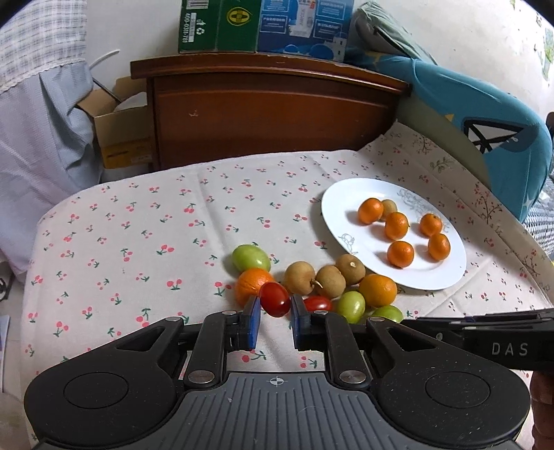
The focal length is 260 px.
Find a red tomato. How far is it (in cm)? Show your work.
Position in the image: (274, 298)
Opposite edges: (271, 281), (279, 317)
Span in the image = sqrt((279 - 271)^2 + (317 - 281)^2) = 37 px
True span: about 2.2 cm
Distance = focal length * true span / span in the image = 260 * 2.2 / 37 = 15.5 cm
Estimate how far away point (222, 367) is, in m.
0.07
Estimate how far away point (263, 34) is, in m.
0.49
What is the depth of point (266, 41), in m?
0.51
